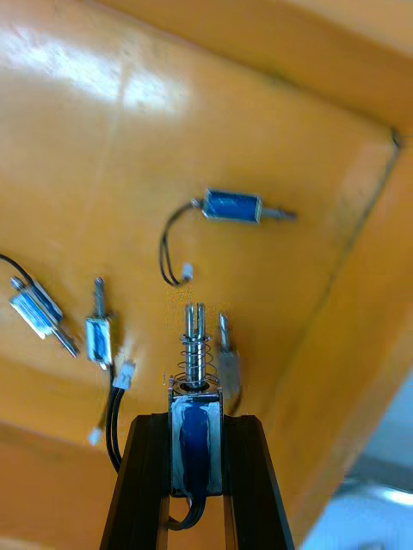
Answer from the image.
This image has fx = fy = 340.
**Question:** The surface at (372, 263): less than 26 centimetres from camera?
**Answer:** yes

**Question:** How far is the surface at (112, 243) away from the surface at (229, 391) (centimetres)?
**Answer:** approx. 11.6 centimetres

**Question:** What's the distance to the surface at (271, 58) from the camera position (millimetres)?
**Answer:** approx. 162 millimetres

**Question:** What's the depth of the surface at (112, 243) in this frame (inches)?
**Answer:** approx. 7.9 inches

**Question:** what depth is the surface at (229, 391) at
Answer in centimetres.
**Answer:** approx. 21.0 centimetres

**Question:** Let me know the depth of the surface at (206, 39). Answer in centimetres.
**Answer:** approx. 16.7 centimetres

